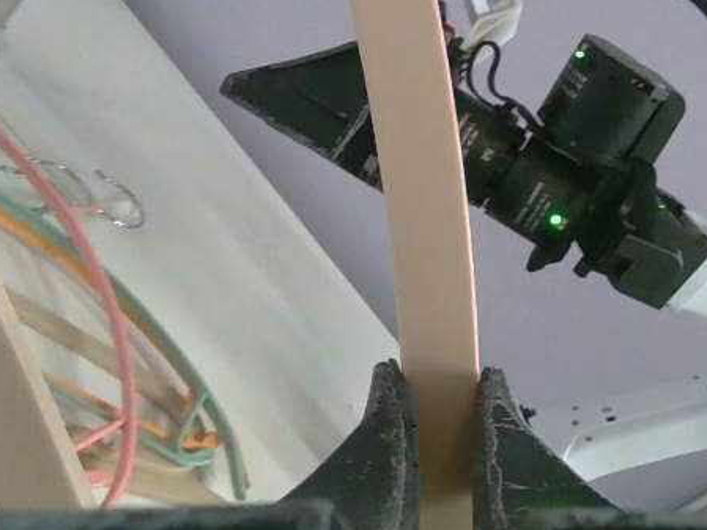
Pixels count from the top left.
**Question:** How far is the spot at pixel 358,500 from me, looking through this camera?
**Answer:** Around 0.077 m.

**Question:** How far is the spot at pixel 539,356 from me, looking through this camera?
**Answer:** Around 0.851 m.

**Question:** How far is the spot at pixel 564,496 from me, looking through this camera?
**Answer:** Around 0.075 m.

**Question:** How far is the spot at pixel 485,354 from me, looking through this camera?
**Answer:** Around 0.879 m.

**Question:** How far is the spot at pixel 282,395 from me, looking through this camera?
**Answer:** Around 0.612 m.

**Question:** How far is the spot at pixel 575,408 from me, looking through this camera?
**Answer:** Around 0.545 m.

